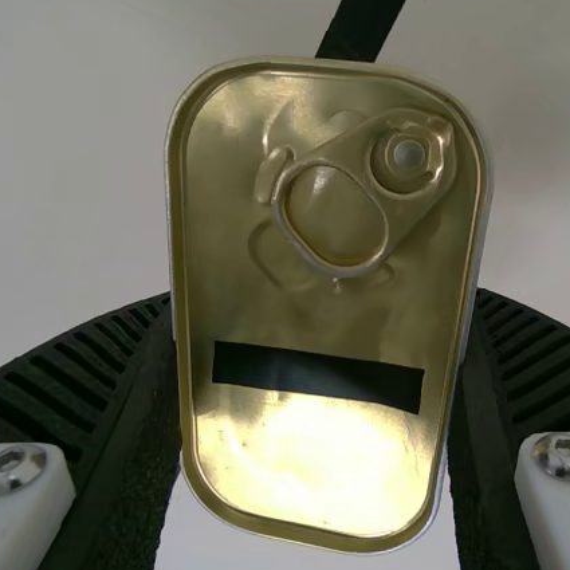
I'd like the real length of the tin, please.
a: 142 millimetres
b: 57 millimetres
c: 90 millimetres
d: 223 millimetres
c
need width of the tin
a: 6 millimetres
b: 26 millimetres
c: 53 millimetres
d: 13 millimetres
c
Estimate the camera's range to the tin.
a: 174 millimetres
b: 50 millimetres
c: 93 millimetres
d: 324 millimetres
c
